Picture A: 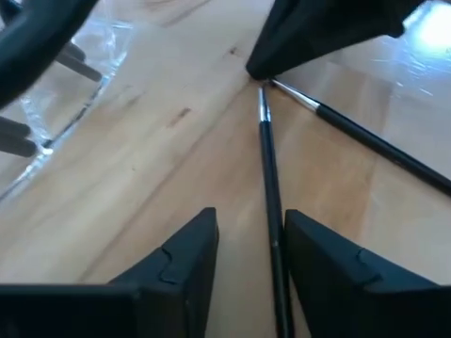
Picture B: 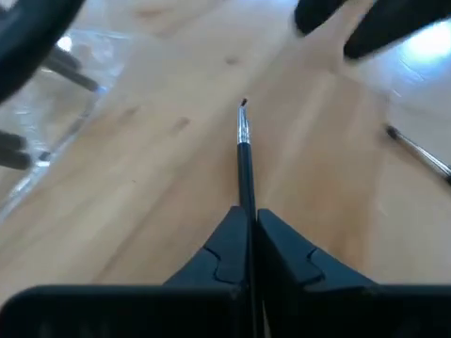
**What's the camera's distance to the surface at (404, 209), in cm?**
It's 11.0 cm away.

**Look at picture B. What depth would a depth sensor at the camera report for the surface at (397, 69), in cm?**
Somewhere near 17.6 cm.

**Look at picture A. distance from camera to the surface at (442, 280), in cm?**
Depth: 10.7 cm.

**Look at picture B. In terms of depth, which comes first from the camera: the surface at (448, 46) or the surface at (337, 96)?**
The surface at (337, 96) sits closer.

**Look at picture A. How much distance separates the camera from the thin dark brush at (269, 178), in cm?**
It's 13.1 cm away.

